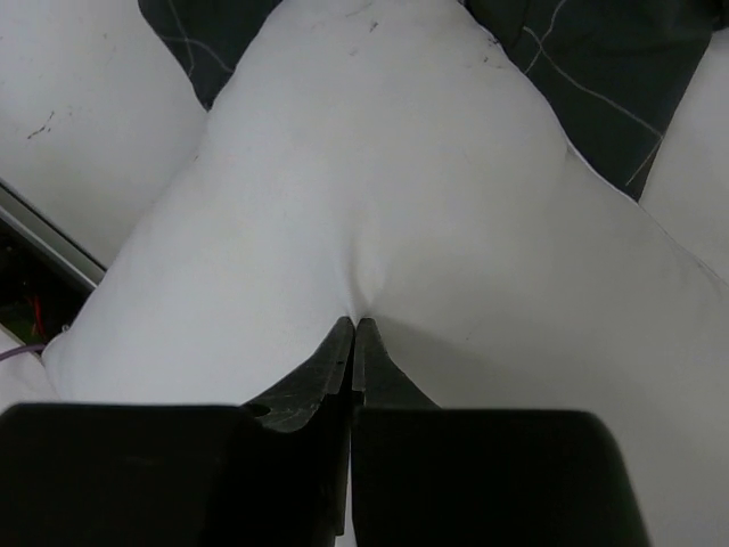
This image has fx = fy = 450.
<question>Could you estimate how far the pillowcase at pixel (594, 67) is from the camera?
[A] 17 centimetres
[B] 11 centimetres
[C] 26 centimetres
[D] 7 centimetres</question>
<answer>C</answer>
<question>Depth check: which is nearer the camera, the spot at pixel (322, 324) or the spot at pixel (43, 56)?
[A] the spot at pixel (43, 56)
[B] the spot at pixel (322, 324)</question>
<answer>B</answer>
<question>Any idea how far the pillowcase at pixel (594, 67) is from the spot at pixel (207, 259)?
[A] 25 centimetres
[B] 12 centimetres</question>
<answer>A</answer>
